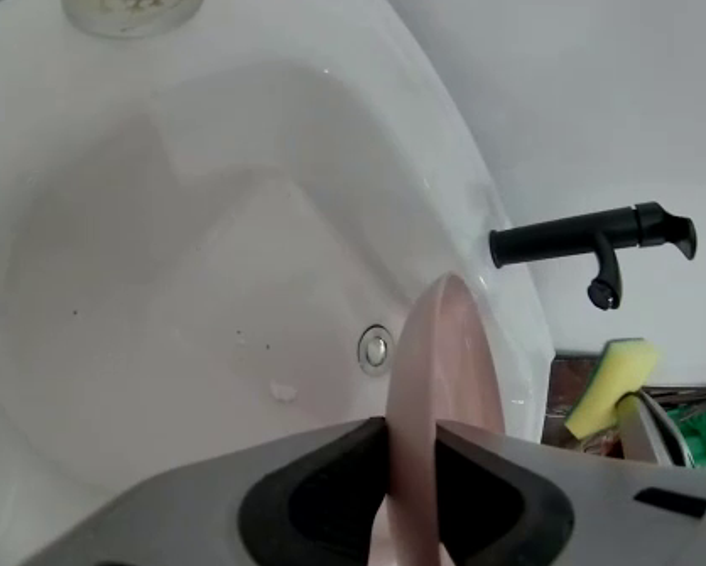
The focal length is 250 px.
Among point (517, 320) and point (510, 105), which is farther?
point (517, 320)

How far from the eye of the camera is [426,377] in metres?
0.091

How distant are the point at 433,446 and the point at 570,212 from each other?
0.346 m

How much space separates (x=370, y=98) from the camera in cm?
16.6

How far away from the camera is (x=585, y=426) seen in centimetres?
14.7

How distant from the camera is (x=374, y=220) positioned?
23.9cm

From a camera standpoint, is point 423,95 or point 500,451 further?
point 423,95

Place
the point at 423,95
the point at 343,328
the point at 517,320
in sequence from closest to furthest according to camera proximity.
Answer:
the point at 423,95, the point at 343,328, the point at 517,320

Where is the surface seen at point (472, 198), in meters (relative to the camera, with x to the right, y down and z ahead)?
(0.120, -0.089, 0.237)

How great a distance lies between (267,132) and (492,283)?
0.262m

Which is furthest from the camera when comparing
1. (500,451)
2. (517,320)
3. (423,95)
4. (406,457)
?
(517,320)

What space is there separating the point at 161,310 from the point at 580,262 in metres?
0.494

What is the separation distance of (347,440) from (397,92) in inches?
9.26

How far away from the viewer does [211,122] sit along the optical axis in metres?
0.143

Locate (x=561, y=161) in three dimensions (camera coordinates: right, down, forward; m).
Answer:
(0.237, -0.149, 0.223)

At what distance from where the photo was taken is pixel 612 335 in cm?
33.6

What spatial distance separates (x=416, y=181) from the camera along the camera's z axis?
0.646 feet

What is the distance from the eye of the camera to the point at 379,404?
293 millimetres

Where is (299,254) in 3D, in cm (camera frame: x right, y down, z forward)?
(-4.9, -2.7, 23.7)

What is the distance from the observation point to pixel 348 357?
0.270 m

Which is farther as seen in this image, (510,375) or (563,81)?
(510,375)

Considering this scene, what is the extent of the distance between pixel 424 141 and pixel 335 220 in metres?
0.112

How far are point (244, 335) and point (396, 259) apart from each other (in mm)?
163
